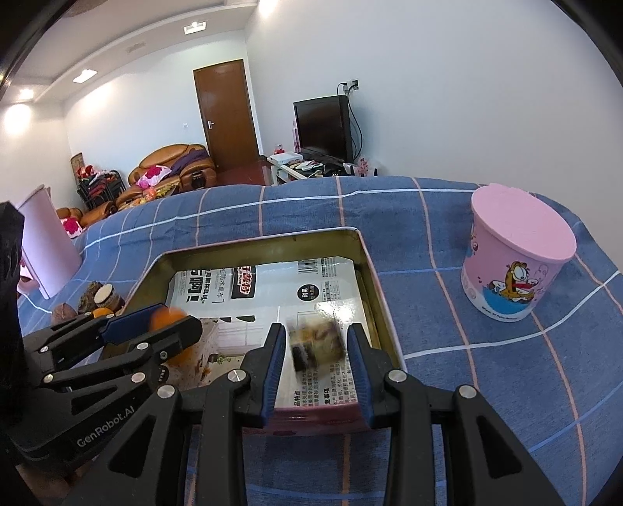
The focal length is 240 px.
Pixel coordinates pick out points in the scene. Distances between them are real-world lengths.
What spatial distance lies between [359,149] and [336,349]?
153.2cm

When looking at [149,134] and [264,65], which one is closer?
[264,65]

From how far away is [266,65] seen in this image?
89.62 inches

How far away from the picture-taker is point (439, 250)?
22.5 cm

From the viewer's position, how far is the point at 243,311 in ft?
0.66

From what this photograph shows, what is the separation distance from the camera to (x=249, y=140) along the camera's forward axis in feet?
12.31

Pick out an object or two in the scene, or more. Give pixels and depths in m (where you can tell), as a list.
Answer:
- open metal tin (373, 272): 0.152 m
- pink board (46, 249)
- pink lidded cartoon tub (516, 260): 0.118 m
- blurred brown-and-purple fruit (316, 343): 0.169 m

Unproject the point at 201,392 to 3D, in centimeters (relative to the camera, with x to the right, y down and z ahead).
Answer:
(-4.1, 4.5, 7.1)

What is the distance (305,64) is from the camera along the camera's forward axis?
1.53 meters

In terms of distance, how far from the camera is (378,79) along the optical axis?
3.257 feet

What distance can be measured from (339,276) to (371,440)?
0.474 ft

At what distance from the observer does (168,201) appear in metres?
0.30

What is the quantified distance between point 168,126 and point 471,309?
4501 mm

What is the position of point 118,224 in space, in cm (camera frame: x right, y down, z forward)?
(-34.4, -7.7, 31.3)

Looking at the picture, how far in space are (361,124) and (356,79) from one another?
0.31m

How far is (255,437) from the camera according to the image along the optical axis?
0.382 feet

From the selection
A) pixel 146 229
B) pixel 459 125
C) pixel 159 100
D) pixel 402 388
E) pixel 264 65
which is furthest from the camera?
pixel 159 100

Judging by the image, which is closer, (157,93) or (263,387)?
(263,387)
